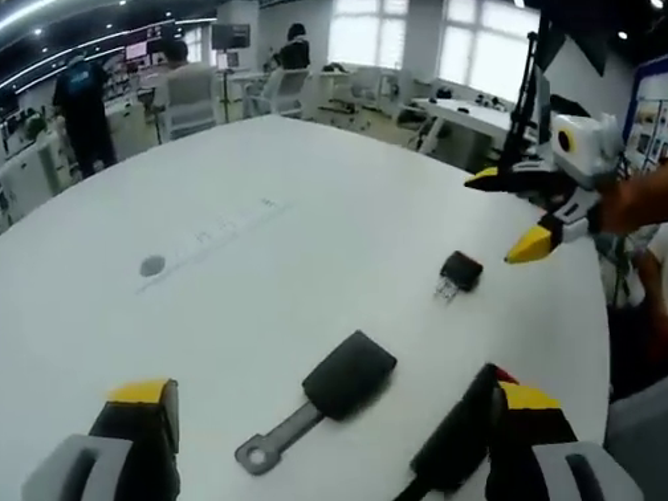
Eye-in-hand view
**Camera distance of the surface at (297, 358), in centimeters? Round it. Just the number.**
25

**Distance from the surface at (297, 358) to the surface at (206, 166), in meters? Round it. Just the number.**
0.55

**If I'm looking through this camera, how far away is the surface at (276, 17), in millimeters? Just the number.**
4178

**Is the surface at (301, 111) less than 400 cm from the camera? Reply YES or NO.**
YES

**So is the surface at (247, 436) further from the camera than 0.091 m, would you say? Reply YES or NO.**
YES

